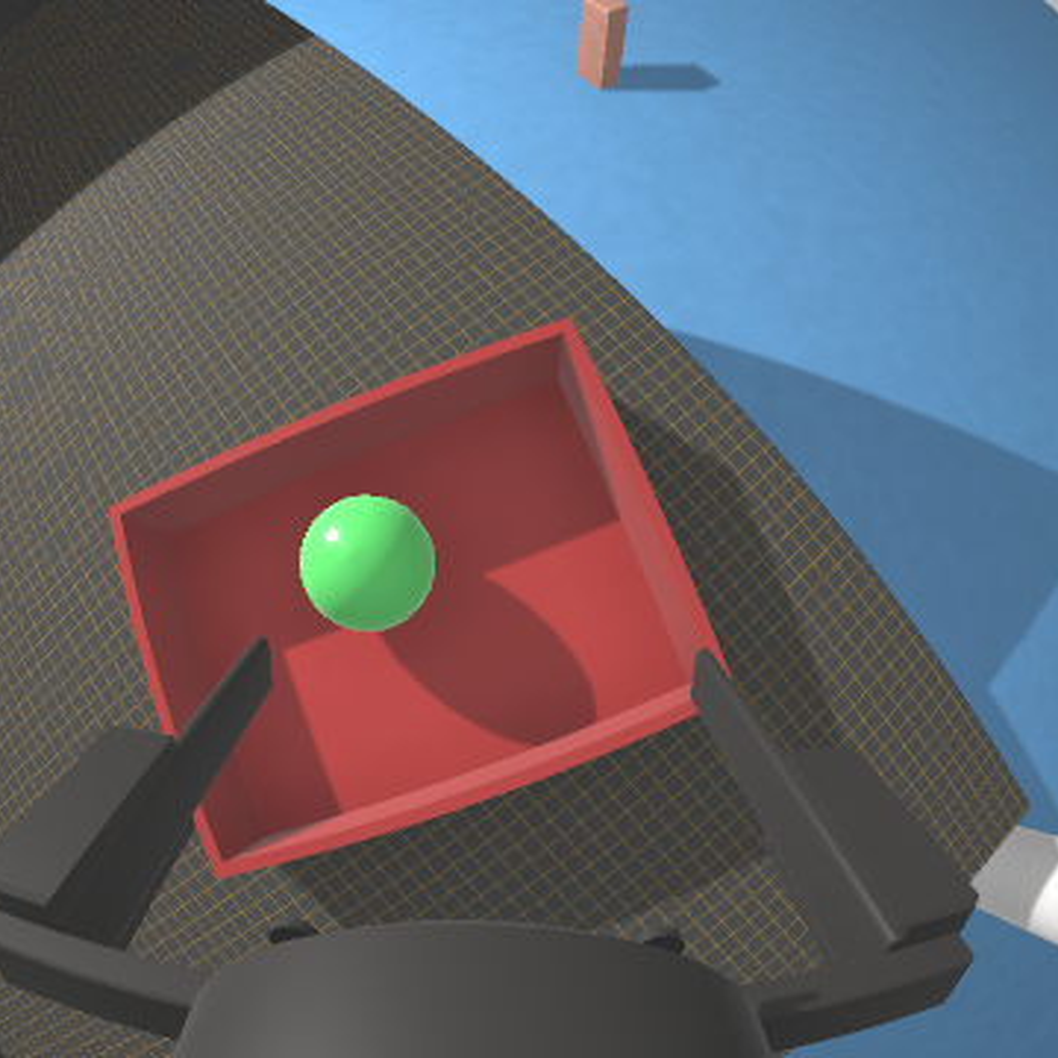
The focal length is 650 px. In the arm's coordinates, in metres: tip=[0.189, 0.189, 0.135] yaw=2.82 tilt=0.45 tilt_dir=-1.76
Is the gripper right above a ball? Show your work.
Ball: pixel (368, 562)
Where the gripper would land: (505, 667)
Offset right in the image: about -0.059 m
Offset up in the image: about 0.045 m
Image right, in the arm's axes = (cos(yaw), sin(yaw)) = (cos(2.82), sin(2.82)) = (-0.949, 0.316)
Image up, in the arm's axes = (-sin(yaw), cos(yaw)) = (-0.316, -0.949)
Move = offset right * image right + offset up * image up = -0.059 * (-0.949, 0.316) + 0.045 * (-0.316, -0.949) = (0.042, -0.061) m
Target = tip + move = (0.189, 0.189) + (0.042, -0.061) = (0.231, 0.128) m
Distance to move = sqrt(0.042^2 + (-0.061)^2) = 0.074 m
Lined up (within 0.02 m)? 0.074 >= 0.02, so no
